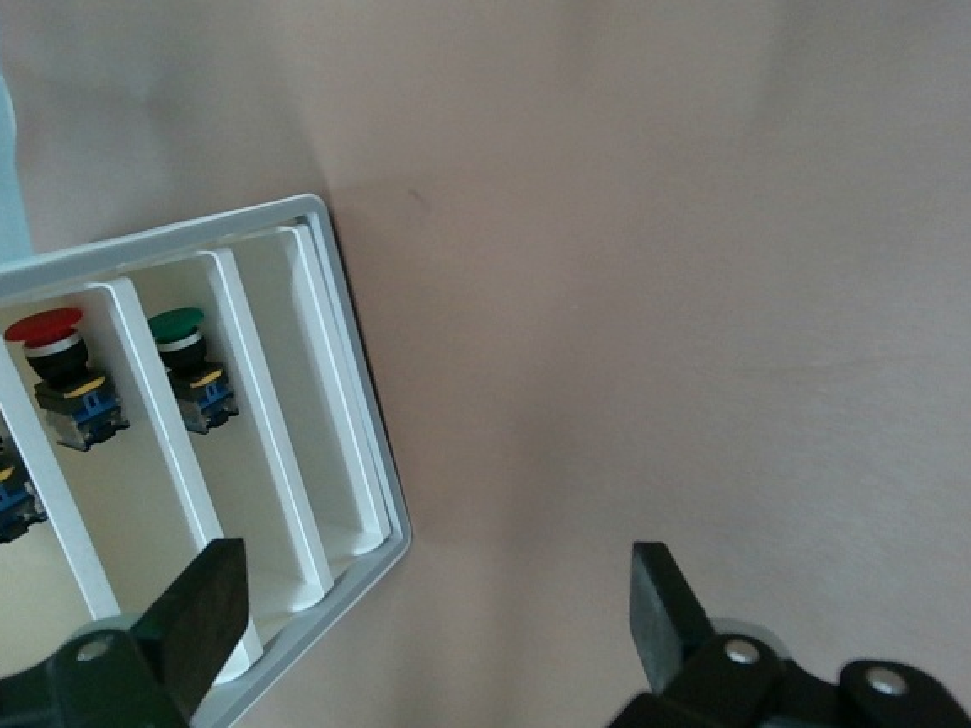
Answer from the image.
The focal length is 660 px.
Give the end-effector-frame move to the red-capped button located at x=46, y=327, all three parts.
Answer:
left by 22.7 cm, up by 4.7 cm, forward by 19.3 cm
